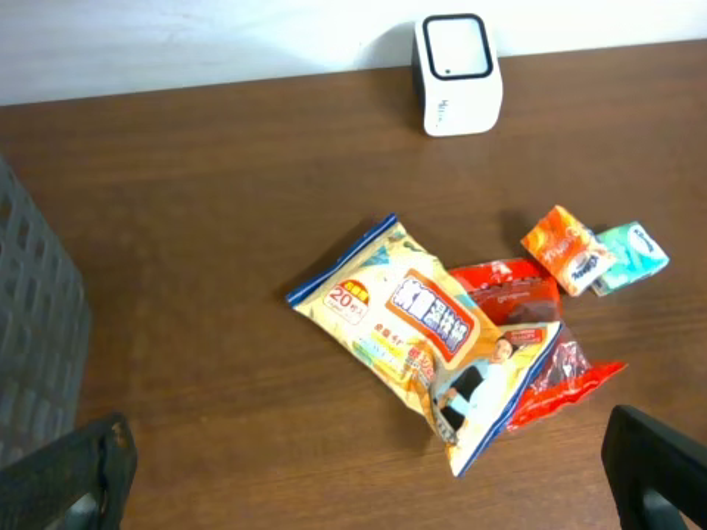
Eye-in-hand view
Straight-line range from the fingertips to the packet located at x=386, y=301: 32 centimeters.
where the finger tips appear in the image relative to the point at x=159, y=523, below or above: Above.
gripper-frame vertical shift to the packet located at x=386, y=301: Down by 14 centimeters.
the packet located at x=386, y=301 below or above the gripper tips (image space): Above.
